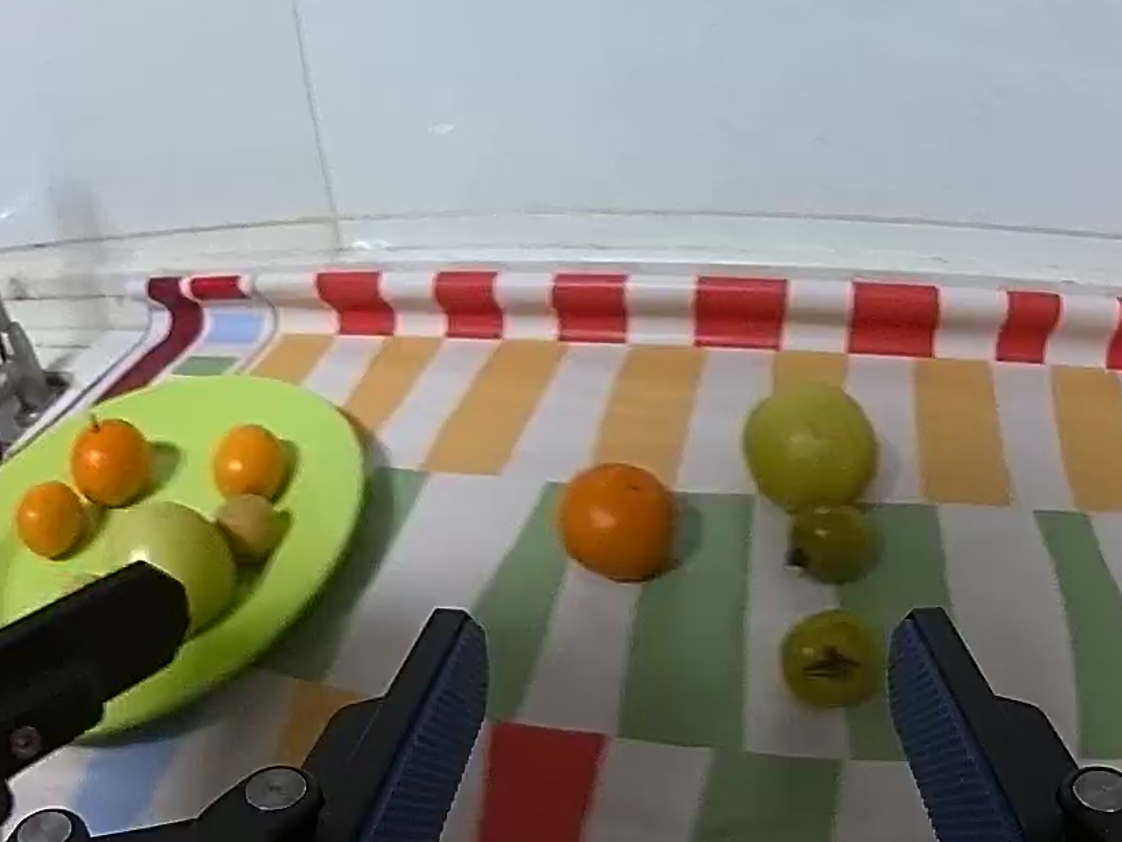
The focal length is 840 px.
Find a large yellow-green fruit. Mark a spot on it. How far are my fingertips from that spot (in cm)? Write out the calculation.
Where the fingertips would meet: at (694, 631), depth ≈ 12.9 cm
Large yellow-green fruit: at (808, 440), depth ≈ 29.7 cm
Forward = object depth − fingertip depth = 29.7 − 12.9 = 16.8 cm
Right of the fingertips ≈ 4.2 cm
Down from the fingertips ≈ -2.2 cm
Total distance = √(forward² + right² + down²) = √(16.8² + 4.2² + (-2.2)²) = 17.5 cm
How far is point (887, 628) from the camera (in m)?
0.270
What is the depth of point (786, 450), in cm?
30.0
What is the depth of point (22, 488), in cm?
31.2
